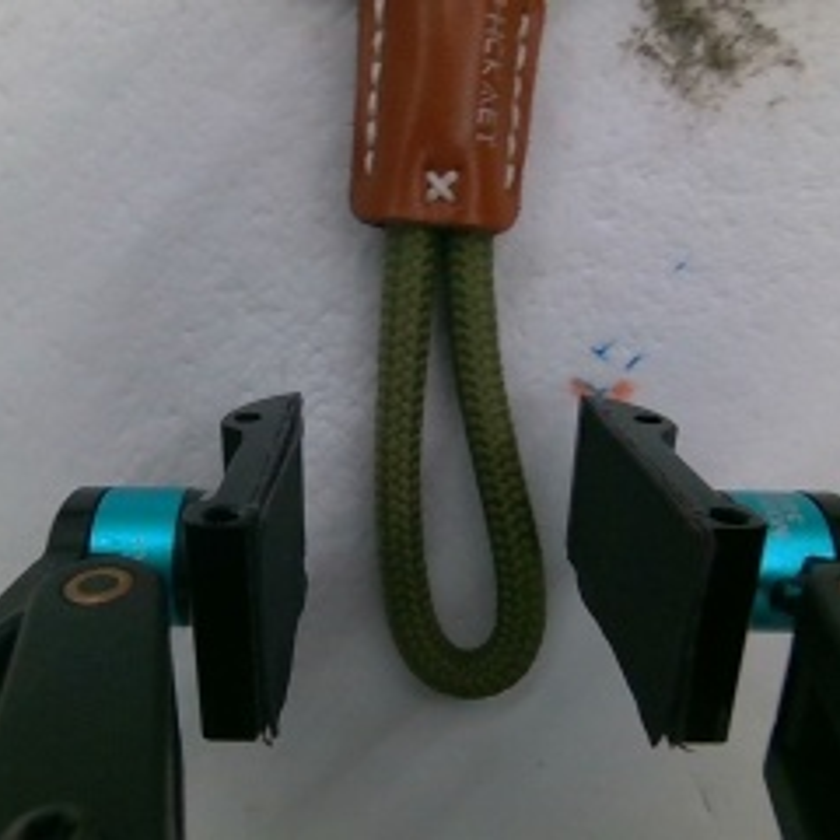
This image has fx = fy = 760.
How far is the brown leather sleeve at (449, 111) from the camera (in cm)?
9.8
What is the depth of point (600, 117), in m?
0.108
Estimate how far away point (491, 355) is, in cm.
10.7
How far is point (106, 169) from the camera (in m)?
0.111
